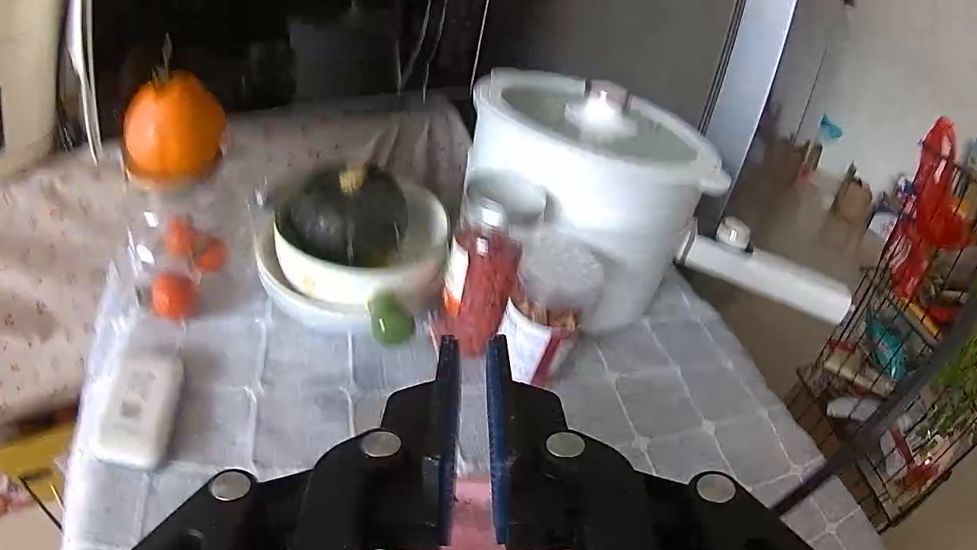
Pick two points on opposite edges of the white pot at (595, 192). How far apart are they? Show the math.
Actual span ≈ 20.9 cm
Opposite edges: (476, 118), (674, 254)
Span in the image = √((674 - 476)² + (254 - 118)²) = 240 px
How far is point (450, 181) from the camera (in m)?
0.686
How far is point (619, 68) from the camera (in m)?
0.637
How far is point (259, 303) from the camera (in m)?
0.389
